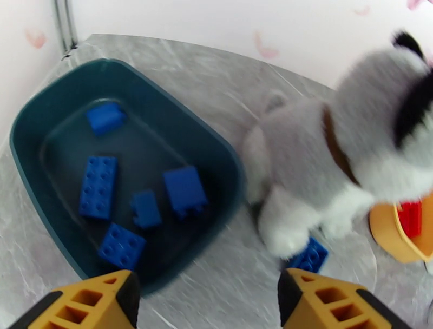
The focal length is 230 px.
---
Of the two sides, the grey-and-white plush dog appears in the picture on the right.
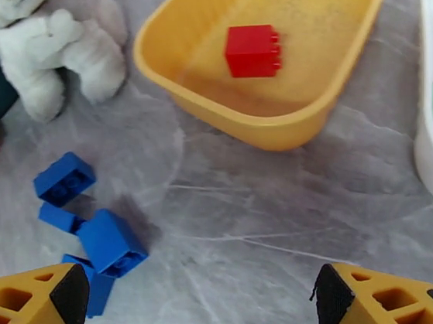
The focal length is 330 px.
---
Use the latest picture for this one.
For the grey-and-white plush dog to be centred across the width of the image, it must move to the right.
